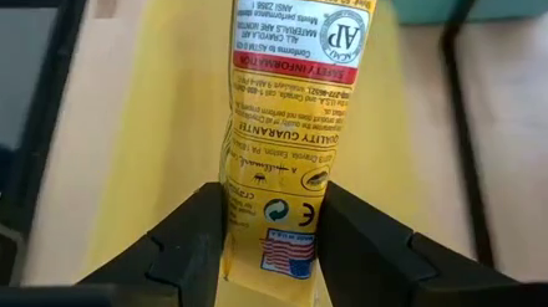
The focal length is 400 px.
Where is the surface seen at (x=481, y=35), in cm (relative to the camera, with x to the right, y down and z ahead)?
(13.6, -7.9, 27.6)

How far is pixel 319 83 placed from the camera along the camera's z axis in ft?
0.28

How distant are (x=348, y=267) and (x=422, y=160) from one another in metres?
0.17

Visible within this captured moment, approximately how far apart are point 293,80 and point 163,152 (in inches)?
5.69

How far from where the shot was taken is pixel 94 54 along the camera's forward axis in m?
0.25

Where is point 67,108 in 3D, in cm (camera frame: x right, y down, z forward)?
(-12.4, -2.7, 23.2)

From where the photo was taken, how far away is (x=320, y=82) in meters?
0.08

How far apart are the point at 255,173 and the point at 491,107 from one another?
0.21 m

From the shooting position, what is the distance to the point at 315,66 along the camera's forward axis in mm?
83

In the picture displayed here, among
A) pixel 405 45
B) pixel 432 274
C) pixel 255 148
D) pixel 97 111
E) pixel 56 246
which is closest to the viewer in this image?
pixel 432 274

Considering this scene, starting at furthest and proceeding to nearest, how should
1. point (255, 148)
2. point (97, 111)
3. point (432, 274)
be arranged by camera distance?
point (97, 111) → point (255, 148) → point (432, 274)

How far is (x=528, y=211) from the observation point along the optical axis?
0.23 m

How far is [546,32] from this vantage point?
0.919 feet

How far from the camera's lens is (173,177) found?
0.696 feet

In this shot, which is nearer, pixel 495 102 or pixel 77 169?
pixel 77 169

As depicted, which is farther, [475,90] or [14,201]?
[475,90]

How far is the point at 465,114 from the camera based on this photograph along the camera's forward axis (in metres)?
0.25

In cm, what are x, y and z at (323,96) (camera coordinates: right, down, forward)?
(1.0, -1.2, 8.5)

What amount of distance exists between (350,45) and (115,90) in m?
0.20

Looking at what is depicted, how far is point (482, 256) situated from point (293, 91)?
0.18 meters

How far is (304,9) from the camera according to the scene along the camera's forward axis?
7.9cm

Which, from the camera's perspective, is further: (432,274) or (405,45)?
(405,45)
